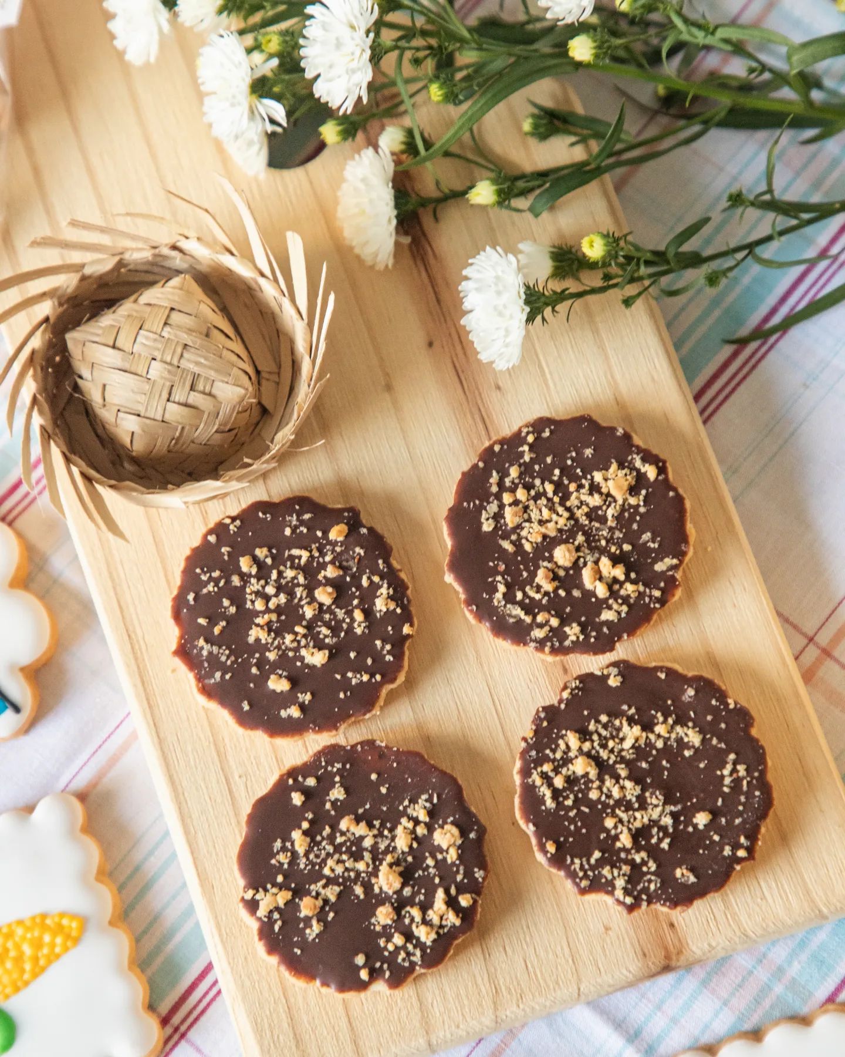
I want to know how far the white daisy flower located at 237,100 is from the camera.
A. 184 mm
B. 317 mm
B

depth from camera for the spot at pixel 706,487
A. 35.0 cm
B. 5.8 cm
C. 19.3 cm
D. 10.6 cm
A

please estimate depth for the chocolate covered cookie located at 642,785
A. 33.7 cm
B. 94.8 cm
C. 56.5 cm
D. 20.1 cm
A

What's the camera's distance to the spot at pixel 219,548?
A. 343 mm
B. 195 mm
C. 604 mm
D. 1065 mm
A

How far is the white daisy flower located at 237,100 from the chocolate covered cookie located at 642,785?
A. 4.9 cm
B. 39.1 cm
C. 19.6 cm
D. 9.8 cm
C

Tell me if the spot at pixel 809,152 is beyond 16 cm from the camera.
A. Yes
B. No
A

